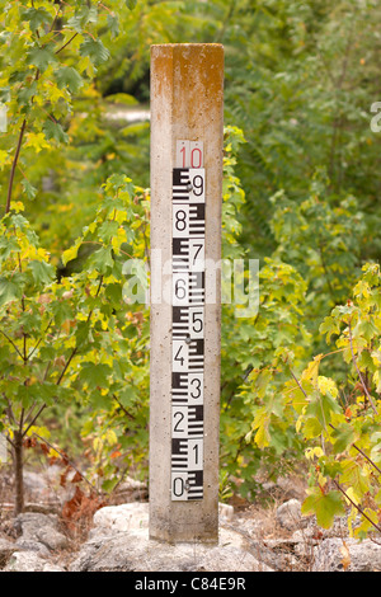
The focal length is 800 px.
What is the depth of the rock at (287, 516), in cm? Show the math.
Endpoints: (290, 499), (290, 530)
True size ≈ 19.0 cm
Size in pixels = 530 − 499 = 31 px
Distance from the camera = focal length × true size / size in pixels = 800 × 19.0 / 31 = 490.3 cm
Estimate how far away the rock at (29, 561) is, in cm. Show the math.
Endpoints: (1, 570), (65, 570)
True size ≈ 33.7 cm
Size in pixels = 65 − 1 = 64 px
Distance from the camera = focal length × true size / size in pixels = 800 × 33.7 / 64 = 421.3 cm
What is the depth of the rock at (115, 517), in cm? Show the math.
Endpoints: (92, 522), (148, 515)
True size ≈ 34.4 cm
Size in pixels = √((148 − 92)² + (522 − 515)²) = 56 px
Distance from the camera = focal length × true size / size in pixels = 800 × 34.4 / 56 = 491.4 cm
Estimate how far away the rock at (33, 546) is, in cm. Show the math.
Endpoints: (15, 542), (50, 551)
True size ≈ 20.0 cm
Size in pixels = √((50 − 15)² + (551 − 542)²) = 36 px
Distance from the camera = focal length × true size / size in pixels = 800 × 20.0 / 36 = 444.4 cm
